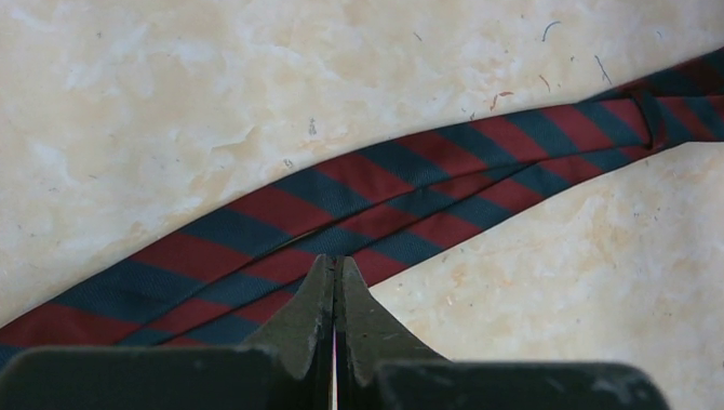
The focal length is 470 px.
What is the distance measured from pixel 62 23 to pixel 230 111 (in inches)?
3.58

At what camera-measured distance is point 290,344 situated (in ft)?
0.262

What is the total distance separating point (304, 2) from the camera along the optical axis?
26.7 cm

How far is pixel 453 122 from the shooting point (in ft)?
0.993

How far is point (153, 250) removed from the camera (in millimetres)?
233

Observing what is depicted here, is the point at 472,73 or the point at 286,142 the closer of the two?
the point at 286,142

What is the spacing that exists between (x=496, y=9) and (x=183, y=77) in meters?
0.208

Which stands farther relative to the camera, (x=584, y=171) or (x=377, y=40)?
(x=584, y=171)

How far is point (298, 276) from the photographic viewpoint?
0.259 metres

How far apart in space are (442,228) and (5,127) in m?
0.241

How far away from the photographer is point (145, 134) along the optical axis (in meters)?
0.234

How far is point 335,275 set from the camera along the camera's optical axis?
0.127 metres

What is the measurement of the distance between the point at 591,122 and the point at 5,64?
13.97 inches

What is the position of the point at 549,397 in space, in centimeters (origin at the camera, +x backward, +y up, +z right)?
(-3.2, -1.3, 1.3)

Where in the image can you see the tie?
(389, 181)

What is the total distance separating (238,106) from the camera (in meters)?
0.252

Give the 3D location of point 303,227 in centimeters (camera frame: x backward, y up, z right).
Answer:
(-26.2, -1.3, -3.4)

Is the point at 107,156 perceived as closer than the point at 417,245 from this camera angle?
Yes
